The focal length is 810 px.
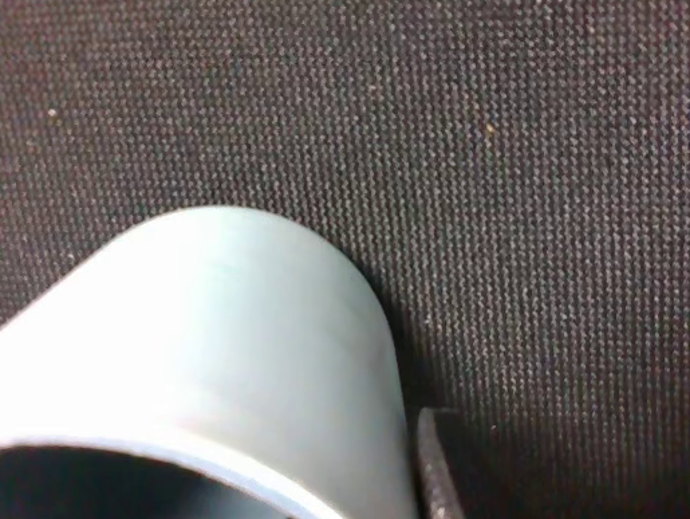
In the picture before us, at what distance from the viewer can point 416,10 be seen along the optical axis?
155mm

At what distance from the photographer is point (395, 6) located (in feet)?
0.51

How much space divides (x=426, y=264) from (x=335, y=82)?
0.135ft

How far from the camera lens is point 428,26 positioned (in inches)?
6.11

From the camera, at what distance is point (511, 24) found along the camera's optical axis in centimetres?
15.2

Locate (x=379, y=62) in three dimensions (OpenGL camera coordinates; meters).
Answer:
(0.007, 0.038, -0.159)

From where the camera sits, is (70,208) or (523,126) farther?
(70,208)

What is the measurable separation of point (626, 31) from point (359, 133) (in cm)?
5.3

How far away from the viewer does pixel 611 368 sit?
0.17 meters

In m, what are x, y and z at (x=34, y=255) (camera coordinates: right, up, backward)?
(-0.069, 0.001, -0.184)

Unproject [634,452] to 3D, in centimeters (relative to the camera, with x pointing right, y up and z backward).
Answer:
(6.1, -4.1, -17.2)

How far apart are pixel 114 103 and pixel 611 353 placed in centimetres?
11.4

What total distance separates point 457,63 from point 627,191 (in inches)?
1.62

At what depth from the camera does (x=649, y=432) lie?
0.17 metres

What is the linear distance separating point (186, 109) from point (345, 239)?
0.04 meters

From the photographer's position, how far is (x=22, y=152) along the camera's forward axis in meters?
0.18

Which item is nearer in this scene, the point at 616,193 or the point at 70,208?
the point at 616,193

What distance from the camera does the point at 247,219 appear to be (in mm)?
155

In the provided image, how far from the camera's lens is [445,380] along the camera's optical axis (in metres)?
0.17
